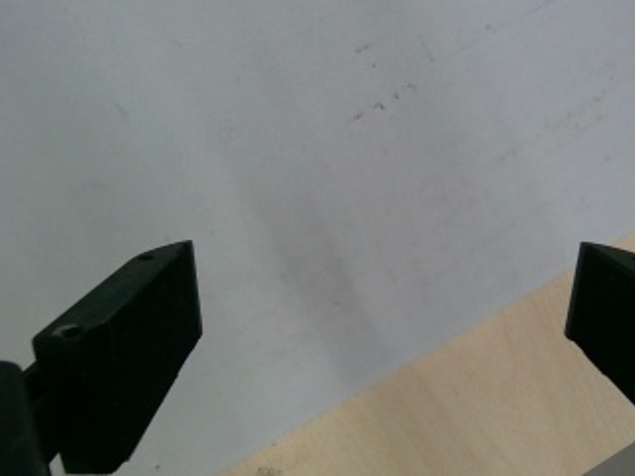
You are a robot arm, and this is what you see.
**In this picture, how far from the camera is the surface at [253, 348]? I need it in centimetres. Round it. Format: JSON**
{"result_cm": 20}

**depth check: the surface at [149, 367] beyond the surface at [558, 258]? Format: JSON**
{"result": false}

**Can you tell how far the surface at [0, 227] is from the camera? I need it in centimetres. Round it. Format: JSON**
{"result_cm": 19}

**Which one is less deep in the scene, the surface at [165, 320] or the surface at [558, 32]? Format: JSON**
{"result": "surface at [165, 320]"}

**Taking 50 cm as the threshold, is the surface at [133, 139] beyond it from the camera? Format: JSON**
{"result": false}

